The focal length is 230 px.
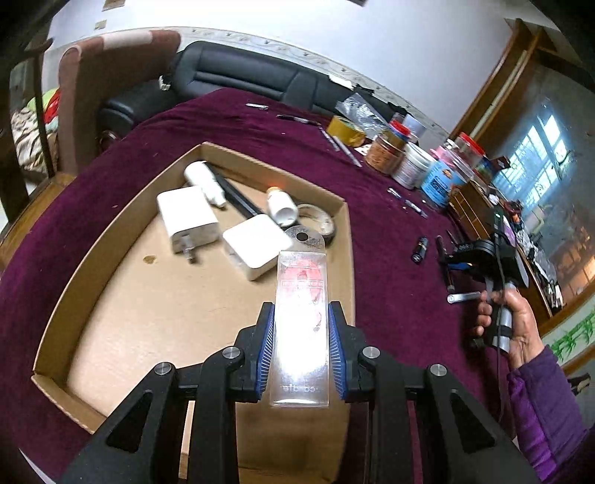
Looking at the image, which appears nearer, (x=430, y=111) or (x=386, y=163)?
(x=386, y=163)

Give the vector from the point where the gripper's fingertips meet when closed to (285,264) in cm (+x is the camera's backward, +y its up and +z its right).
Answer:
(-0.6, 2.7, -0.8)

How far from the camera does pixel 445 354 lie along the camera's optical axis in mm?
240

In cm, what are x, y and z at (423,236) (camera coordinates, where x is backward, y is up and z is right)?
(-40.8, 3.0, 24.9)

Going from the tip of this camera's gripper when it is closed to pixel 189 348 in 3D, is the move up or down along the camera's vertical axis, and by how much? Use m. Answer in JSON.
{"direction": "down", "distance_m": 0.034}

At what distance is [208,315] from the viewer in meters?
0.162

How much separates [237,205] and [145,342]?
0.545ft

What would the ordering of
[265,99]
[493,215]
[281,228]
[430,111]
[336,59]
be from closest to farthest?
1. [281,228]
2. [493,215]
3. [265,99]
4. [336,59]
5. [430,111]

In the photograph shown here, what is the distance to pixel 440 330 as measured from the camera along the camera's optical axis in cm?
26.5

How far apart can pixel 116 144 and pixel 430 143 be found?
2104 millimetres

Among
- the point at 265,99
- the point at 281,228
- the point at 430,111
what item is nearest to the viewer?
the point at 281,228

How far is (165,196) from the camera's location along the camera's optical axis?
0.597ft

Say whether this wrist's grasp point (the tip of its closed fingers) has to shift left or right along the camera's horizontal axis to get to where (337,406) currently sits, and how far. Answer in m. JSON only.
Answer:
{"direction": "right", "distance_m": 0.027}

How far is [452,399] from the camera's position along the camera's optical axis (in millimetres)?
48

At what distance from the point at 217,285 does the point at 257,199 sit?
0.419ft

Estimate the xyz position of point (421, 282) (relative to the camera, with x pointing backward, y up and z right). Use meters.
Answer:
(-0.312, -0.048, 0.189)

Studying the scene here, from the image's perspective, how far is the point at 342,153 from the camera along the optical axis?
0.498 meters

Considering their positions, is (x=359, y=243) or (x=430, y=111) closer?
(x=359, y=243)

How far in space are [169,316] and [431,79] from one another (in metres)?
2.066

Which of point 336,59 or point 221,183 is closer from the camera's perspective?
point 221,183

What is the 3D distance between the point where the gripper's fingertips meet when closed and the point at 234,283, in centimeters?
8.0

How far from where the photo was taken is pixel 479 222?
0.962 meters

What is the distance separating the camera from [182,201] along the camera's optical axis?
0.185m

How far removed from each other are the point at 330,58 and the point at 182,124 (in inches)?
58.19

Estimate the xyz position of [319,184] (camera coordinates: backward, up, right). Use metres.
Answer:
(-0.358, 0.109, 0.034)

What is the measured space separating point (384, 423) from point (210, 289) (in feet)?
0.539

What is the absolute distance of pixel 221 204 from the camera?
0.228 meters
